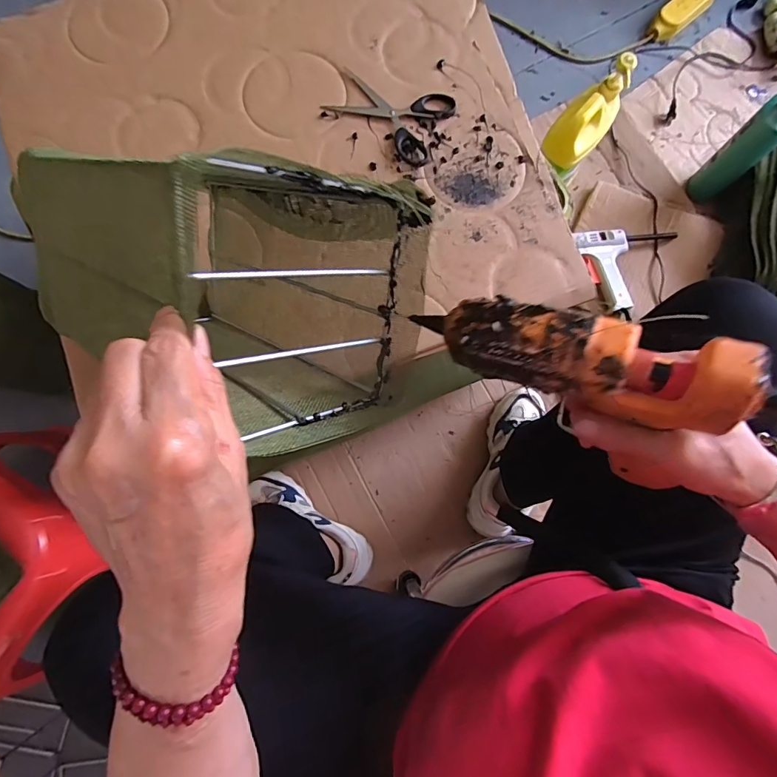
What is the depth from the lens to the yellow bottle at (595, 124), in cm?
70.1
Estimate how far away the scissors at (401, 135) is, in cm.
50.9
